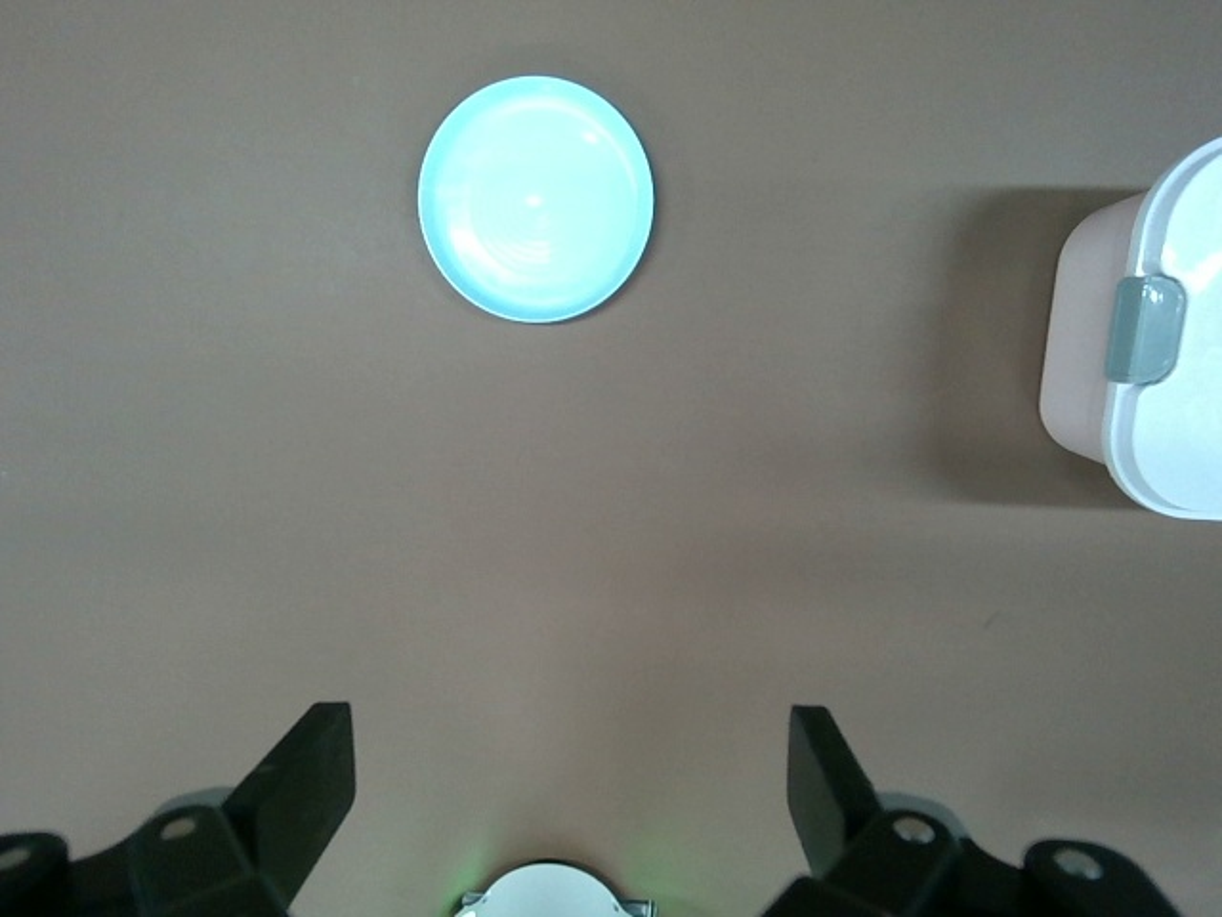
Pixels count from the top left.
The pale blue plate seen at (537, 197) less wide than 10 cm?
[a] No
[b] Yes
[a] No

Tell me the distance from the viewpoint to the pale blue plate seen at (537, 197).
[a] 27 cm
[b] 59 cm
[b] 59 cm

